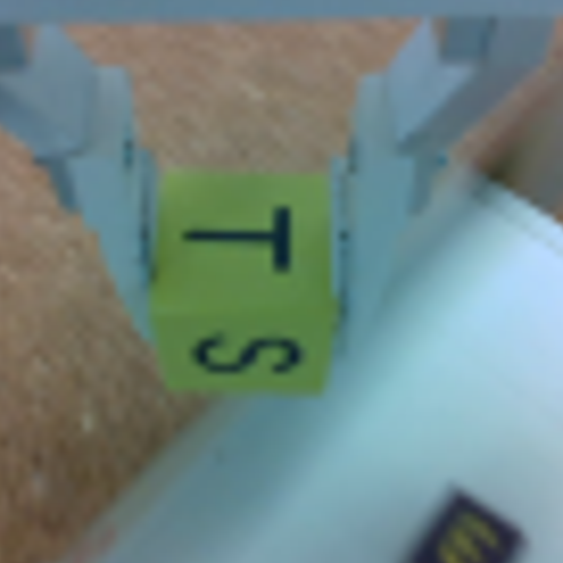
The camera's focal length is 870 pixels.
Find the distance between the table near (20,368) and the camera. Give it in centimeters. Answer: The scene depth at the table near (20,368) is 27.1 cm.
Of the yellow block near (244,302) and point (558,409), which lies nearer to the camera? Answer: Out of the yellow block near (244,302) and point (558,409), closest to the camera is the yellow block near (244,302).
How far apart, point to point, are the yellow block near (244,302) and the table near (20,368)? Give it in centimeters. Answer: The table near (20,368) lies at a distance from the yellow block near (244,302) of about 12.4 cm.
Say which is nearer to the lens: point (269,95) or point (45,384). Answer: In this photo, of point (269,95) and point (45,384), the one closer to the camera is point (45,384).
